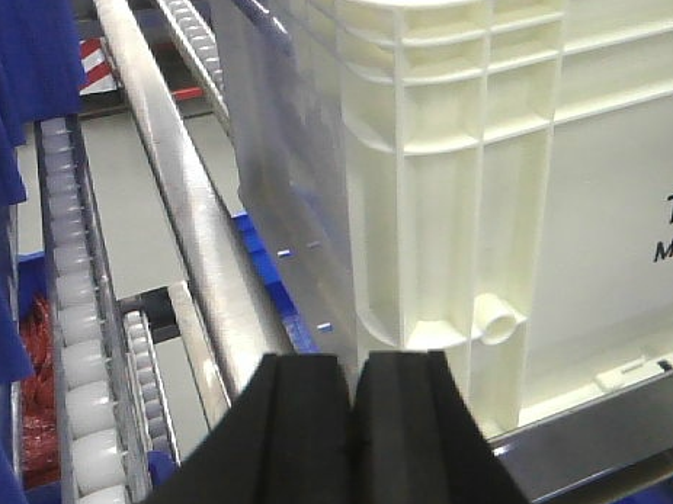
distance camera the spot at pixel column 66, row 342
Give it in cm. 44.8
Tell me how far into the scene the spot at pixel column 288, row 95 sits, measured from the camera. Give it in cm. 33.0
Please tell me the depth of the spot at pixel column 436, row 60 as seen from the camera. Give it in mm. 216
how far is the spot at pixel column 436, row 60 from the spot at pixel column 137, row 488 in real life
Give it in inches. 9.9
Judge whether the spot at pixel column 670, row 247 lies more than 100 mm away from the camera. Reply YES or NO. YES
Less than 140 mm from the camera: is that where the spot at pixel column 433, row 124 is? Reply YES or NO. NO
